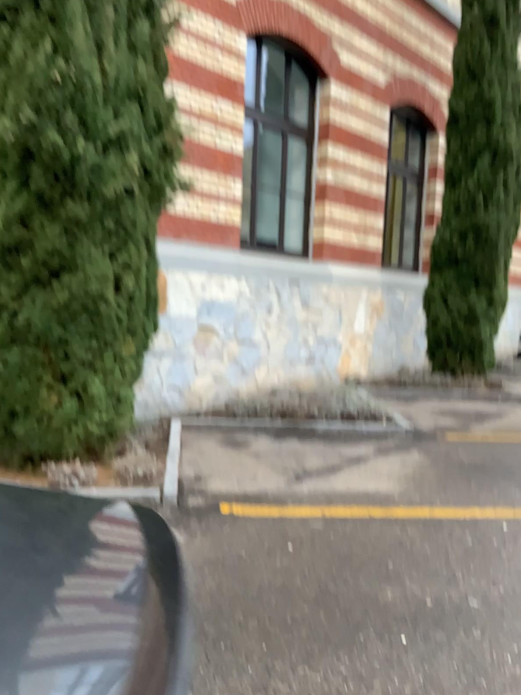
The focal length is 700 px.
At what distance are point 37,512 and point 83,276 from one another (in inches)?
134

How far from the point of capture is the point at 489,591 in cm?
318

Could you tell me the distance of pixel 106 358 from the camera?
4593 mm

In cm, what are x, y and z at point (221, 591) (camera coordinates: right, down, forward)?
(-18, 109, 311)

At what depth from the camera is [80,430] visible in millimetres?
4533

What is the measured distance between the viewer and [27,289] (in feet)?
14.5

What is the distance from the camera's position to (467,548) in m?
3.70

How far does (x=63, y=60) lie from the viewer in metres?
4.14

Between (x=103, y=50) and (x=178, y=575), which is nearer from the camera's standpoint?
(x=178, y=575)

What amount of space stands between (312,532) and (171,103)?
2920mm

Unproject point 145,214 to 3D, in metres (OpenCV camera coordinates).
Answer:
(-0.75, -0.87, 4.64)

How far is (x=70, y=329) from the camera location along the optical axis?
4408 mm

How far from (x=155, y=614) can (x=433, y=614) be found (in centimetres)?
245

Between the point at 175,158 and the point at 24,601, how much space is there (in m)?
4.38

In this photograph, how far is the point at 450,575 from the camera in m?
3.36

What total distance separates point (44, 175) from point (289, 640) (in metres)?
3.02

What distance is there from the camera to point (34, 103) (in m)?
4.17

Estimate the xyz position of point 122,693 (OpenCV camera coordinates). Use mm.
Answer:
(-128, 321, 646)

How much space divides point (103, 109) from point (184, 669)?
3999mm
